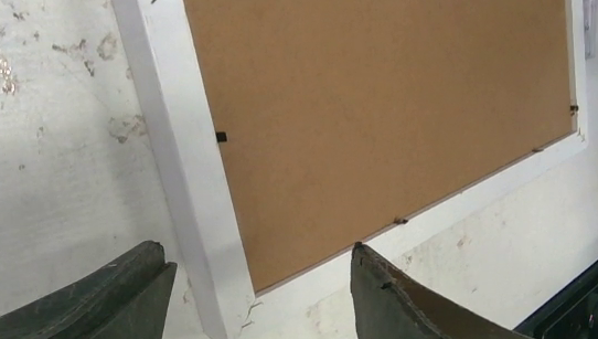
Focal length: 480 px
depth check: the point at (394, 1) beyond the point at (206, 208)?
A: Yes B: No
A
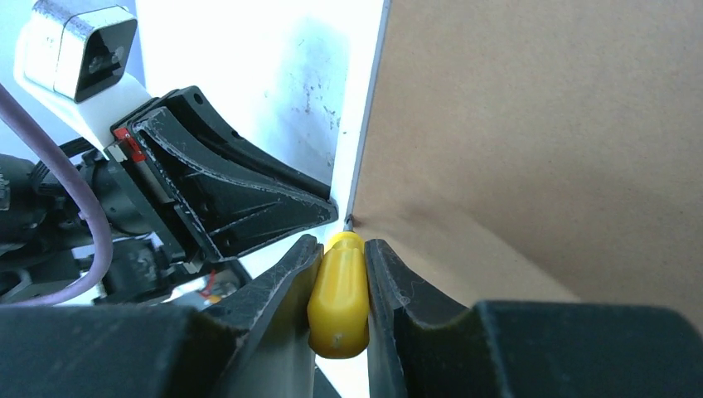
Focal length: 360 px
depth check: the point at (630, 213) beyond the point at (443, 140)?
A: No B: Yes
A
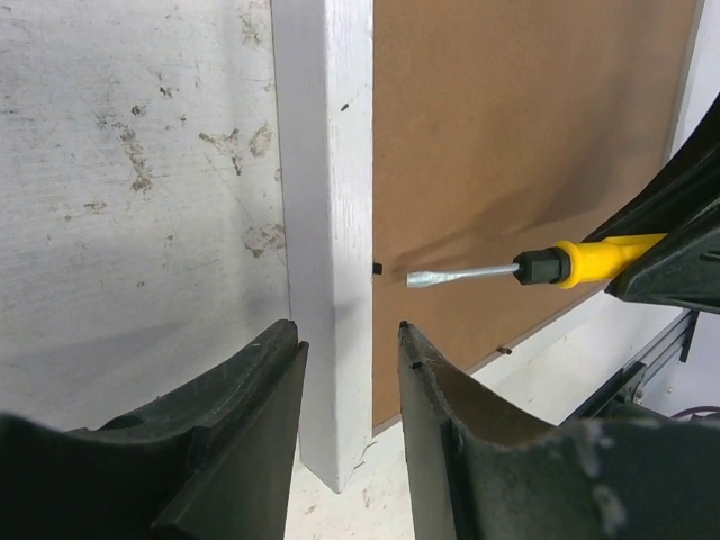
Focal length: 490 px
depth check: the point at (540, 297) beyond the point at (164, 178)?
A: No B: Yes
B
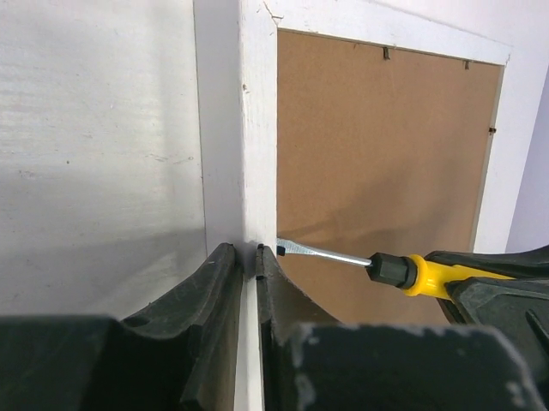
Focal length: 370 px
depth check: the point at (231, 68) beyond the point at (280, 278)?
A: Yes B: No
A
